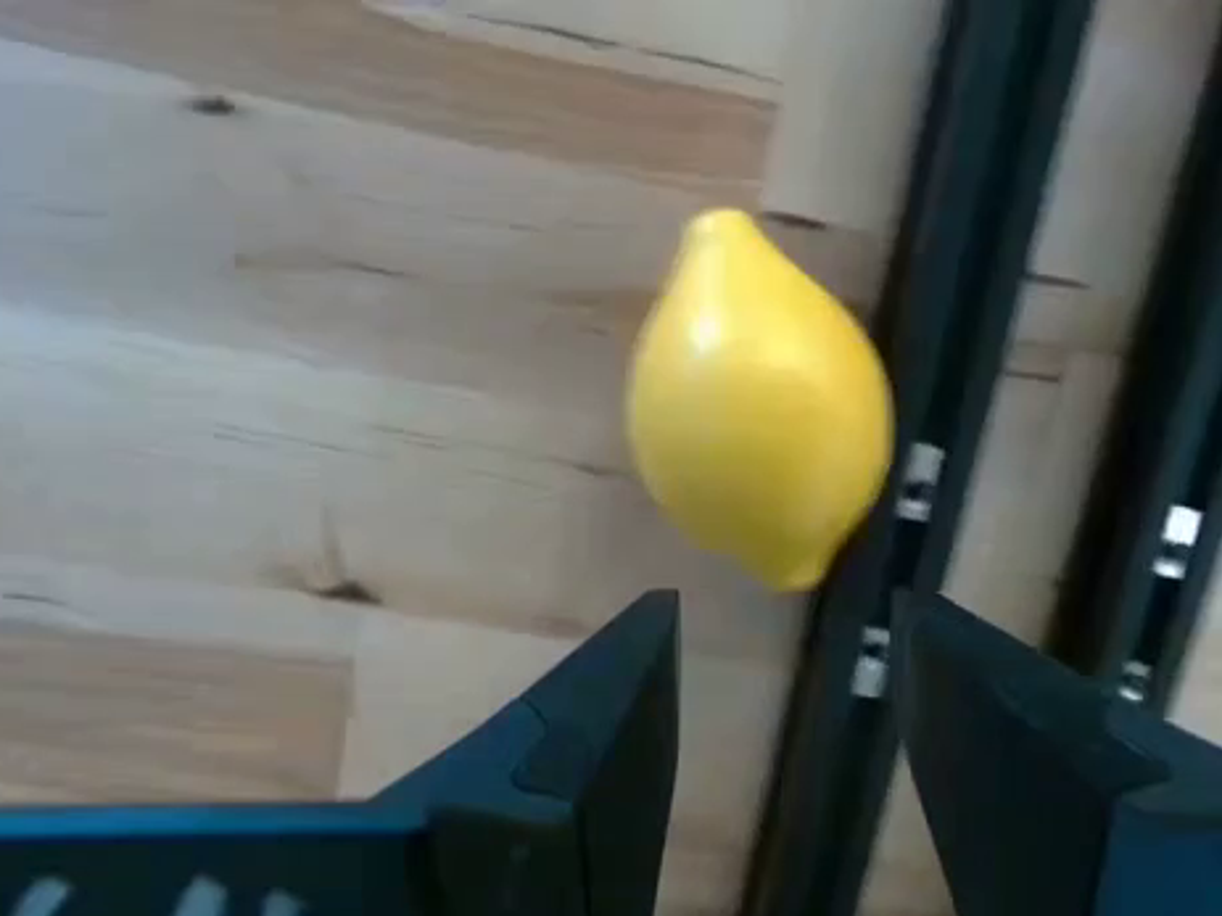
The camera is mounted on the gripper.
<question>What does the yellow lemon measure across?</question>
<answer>1.9 in</answer>
